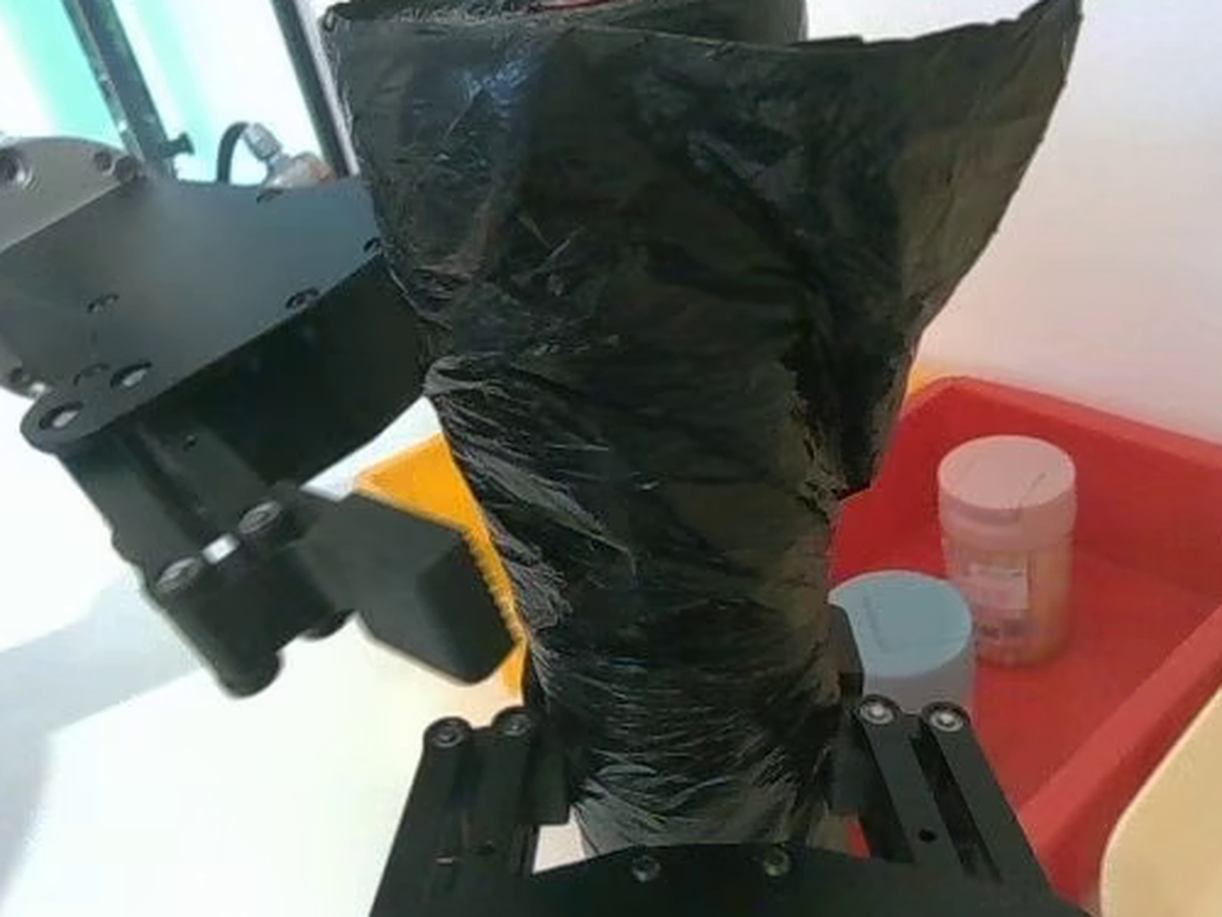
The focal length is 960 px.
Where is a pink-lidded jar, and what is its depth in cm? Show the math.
Position in the image: (1008, 487)
Endpoints: (1008, 436), (1008, 663)
Apparent size = 663 - 436 = 227 px
True size: about 9.1 cm
Distance = focal length * true size / apparent size = 960 * 9.1 / 227 = 38.5 cm
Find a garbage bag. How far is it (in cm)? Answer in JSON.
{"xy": [683, 226], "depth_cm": 7.8}
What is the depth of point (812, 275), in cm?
8.4
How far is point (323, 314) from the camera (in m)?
0.144
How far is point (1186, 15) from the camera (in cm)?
33.6
